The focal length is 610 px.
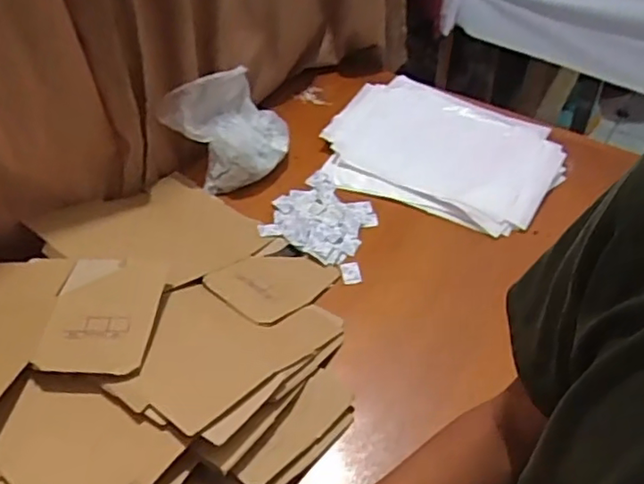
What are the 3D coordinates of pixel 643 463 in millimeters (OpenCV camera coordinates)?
(136, 93, 258)

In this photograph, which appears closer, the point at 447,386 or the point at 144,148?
the point at 447,386

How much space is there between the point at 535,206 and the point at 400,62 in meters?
0.816

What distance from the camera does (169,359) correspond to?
2.494 ft

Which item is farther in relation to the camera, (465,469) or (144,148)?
(144,148)

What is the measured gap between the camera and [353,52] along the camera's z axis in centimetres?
138.0

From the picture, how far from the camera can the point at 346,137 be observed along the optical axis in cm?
119.7

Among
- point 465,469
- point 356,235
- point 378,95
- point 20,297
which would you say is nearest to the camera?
point 465,469

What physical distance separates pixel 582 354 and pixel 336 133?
92.5 cm

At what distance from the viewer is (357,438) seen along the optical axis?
0.800 metres

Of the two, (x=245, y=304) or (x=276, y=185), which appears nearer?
(x=245, y=304)

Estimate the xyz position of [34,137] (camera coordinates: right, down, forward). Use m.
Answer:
(-0.413, -0.149, 0.878)

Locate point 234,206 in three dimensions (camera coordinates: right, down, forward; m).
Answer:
(-0.159, -0.064, 1.104)

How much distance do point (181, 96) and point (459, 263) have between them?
0.556 metres

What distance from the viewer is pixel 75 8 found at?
81.9 centimetres

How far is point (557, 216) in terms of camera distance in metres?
1.075

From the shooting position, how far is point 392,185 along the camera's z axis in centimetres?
112.3

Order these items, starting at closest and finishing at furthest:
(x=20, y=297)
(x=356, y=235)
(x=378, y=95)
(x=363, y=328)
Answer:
(x=20, y=297) → (x=363, y=328) → (x=356, y=235) → (x=378, y=95)

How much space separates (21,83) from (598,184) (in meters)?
0.968

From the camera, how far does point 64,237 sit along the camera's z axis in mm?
934

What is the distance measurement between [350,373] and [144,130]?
1.787 ft

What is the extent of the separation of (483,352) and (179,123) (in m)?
0.646

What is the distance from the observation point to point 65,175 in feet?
3.123
